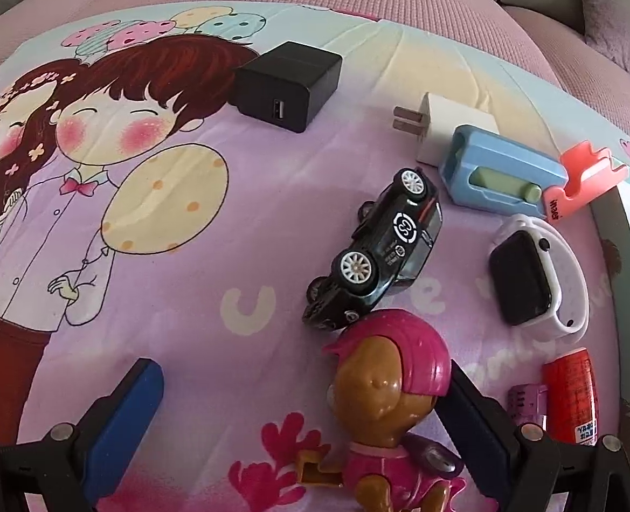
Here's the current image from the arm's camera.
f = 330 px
distance from camera to the black die-cast toy car at column 376, row 250: 10 cm.
the printed bedspread at column 80, row 223 camera range: 13 cm.
farther target (the point at column 372, row 279, the white plug adapter at column 449, row 134): The white plug adapter at column 449, row 134.
the boxy black charger at column 290, row 85 z-depth: 14 cm.
the point at column 256, row 239/the puppy figurine at column 390, row 444 farther from lens: The point at column 256, row 239.
farther item, the white smartwatch at column 538, row 271 vs the blue-and-coral cutter at column 527, row 177: The blue-and-coral cutter.
camera range gap the point at column 230, row 247 over the point at column 151, row 338: 2 cm.
